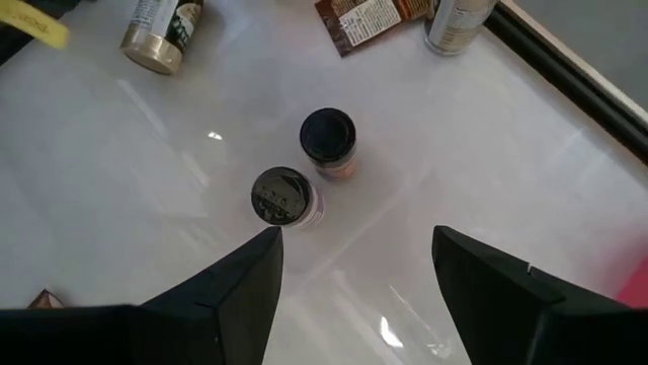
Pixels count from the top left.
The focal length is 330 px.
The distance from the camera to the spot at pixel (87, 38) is 16.6 inches.
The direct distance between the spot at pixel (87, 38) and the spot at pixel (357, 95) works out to 14.2 inches.
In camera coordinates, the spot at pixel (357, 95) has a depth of 14.9 inches.
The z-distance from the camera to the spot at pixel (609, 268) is 12.8 inches.
